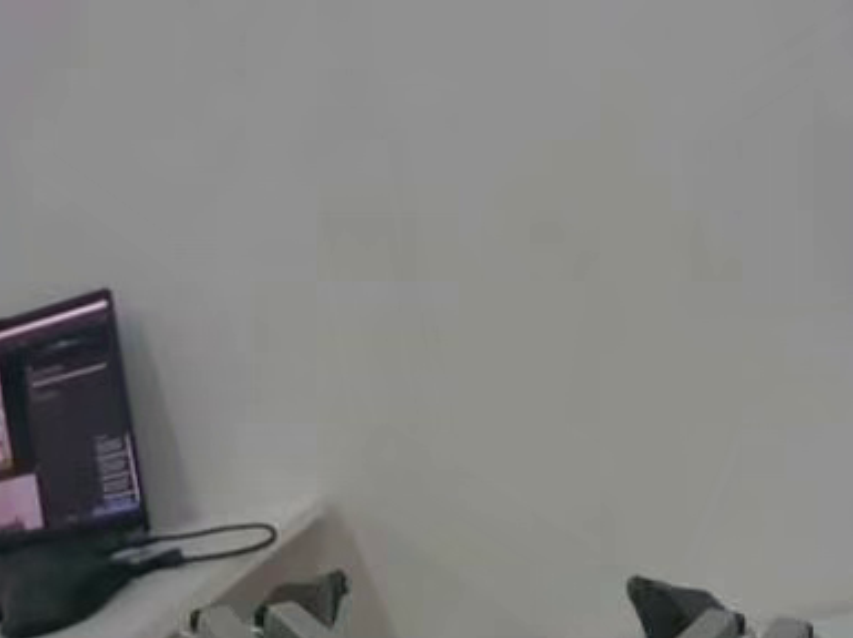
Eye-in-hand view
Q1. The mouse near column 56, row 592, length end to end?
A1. 9.8 centimeters

